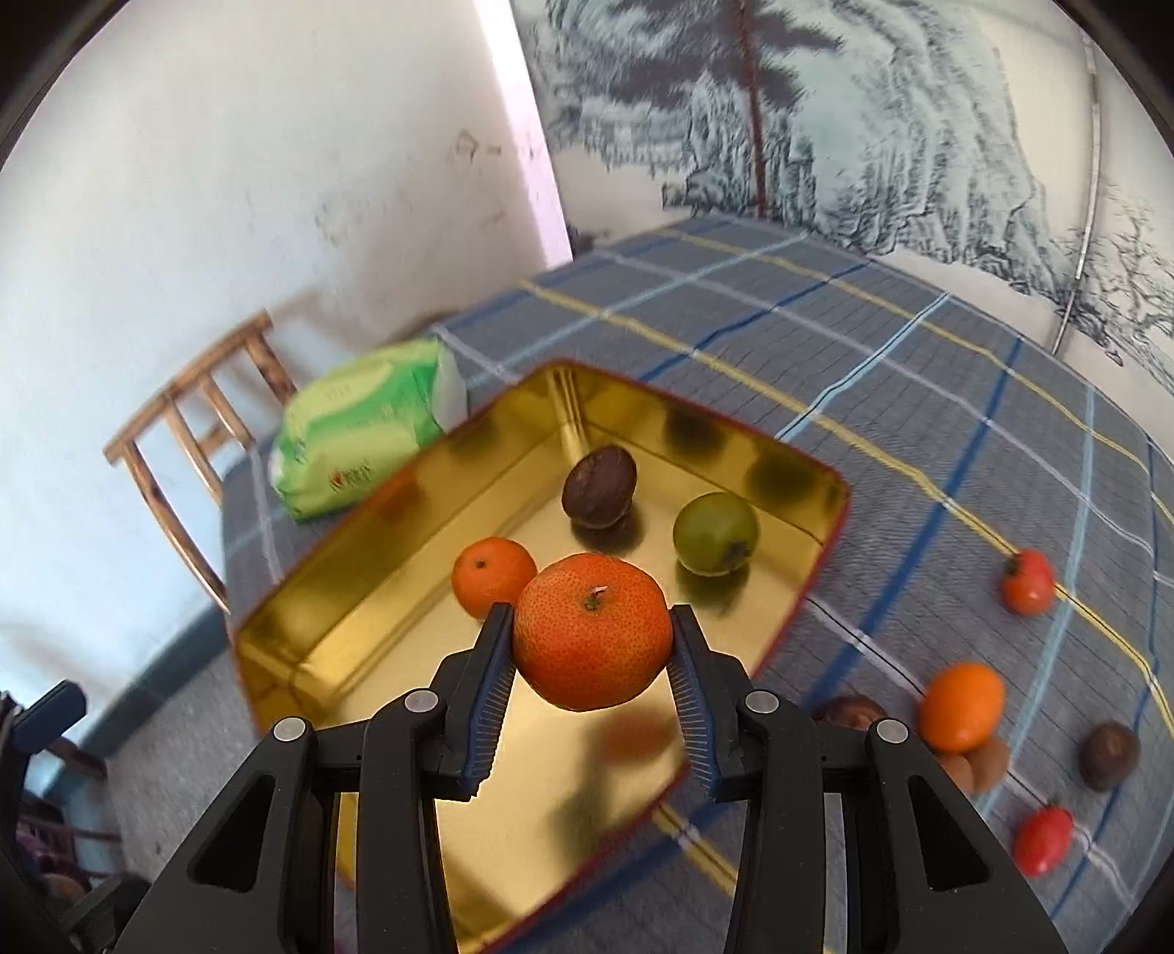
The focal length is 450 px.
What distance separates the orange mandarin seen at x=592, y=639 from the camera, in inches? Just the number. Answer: 4
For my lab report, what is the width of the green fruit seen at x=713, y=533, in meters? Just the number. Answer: 0.04
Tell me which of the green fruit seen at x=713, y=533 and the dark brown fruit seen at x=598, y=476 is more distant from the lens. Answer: dark brown fruit
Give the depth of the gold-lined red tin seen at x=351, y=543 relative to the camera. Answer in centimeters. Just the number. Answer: 20
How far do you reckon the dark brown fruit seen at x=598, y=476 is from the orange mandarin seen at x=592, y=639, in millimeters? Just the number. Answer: 118
